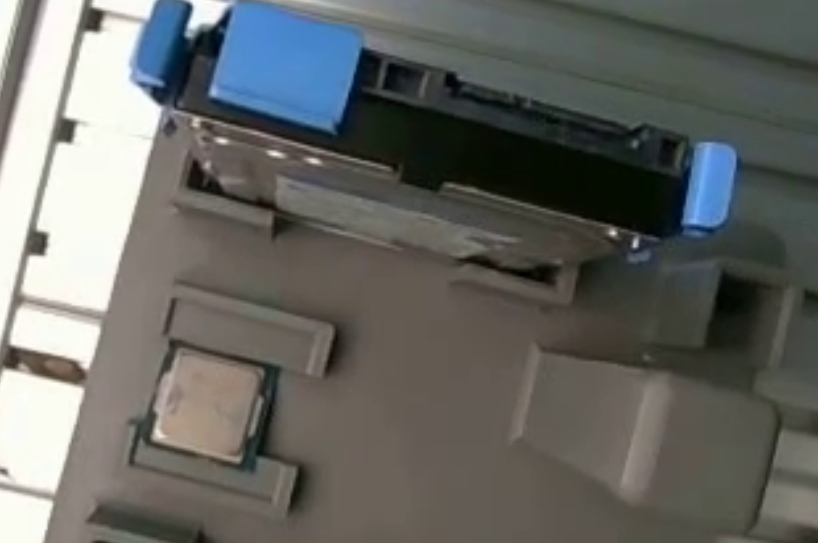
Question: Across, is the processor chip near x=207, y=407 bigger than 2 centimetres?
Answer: yes

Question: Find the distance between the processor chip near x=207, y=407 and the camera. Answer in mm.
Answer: 339 millimetres

